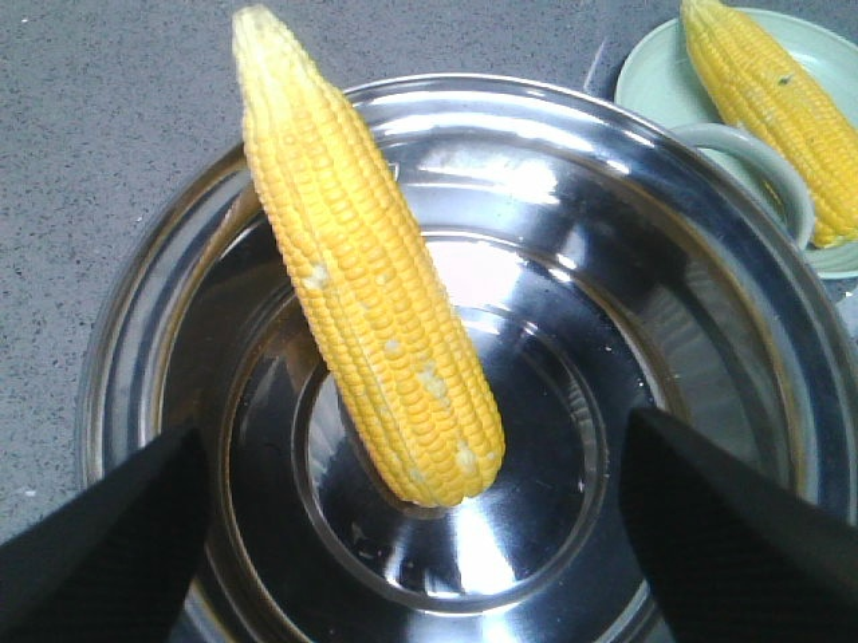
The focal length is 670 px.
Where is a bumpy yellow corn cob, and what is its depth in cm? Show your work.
Pixel: (389, 331)
Edge pixels: (293, 282), (417, 225)
Apparent size = sqrt((417 - 293)^2 + (282 - 225)^2) = 136 px
Actual size ≈ 4.7 cm
Depth = focal length * actual size / apparent size = 670 * 4.7 / 136 = 23.2 cm
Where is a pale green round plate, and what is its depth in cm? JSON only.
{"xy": [660, 87], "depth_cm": 42.3}
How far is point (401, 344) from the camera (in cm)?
22.3
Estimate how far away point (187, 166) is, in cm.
38.7
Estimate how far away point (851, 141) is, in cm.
36.0
